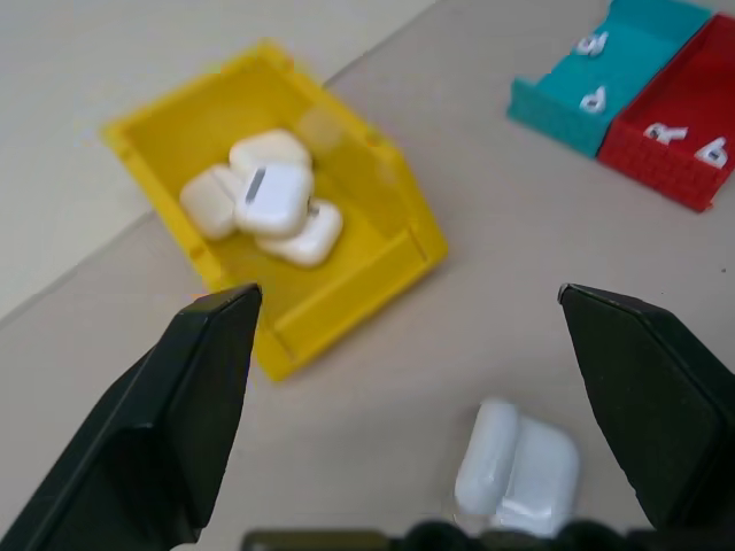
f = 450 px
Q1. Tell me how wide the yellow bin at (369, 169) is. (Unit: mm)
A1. 109 mm

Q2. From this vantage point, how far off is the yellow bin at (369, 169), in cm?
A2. 23.5 cm

